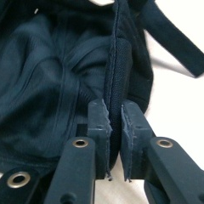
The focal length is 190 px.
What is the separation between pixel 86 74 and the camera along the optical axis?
0.162m

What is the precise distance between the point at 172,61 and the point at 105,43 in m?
0.064

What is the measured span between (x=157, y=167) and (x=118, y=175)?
72 mm

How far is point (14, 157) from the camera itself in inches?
5.17

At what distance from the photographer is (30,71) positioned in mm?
149

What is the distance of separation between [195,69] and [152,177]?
4.77 inches

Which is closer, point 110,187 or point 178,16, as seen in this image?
point 110,187

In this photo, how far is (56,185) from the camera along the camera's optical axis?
5.0cm

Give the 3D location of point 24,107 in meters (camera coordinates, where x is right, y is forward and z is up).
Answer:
(-0.058, 0.135, -0.004)

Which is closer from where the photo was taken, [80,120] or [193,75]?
[80,120]

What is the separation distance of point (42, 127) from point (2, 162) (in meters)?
0.036

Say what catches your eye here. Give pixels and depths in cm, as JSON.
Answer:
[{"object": "cap", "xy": [20, 85], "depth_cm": 15.0}]

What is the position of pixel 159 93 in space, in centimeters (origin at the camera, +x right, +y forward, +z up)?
(4.8, 15.6, 0.8)

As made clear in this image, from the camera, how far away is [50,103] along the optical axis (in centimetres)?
13.5

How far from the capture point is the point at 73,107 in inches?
5.34

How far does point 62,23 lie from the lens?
19.4cm

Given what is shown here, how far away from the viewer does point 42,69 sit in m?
0.138
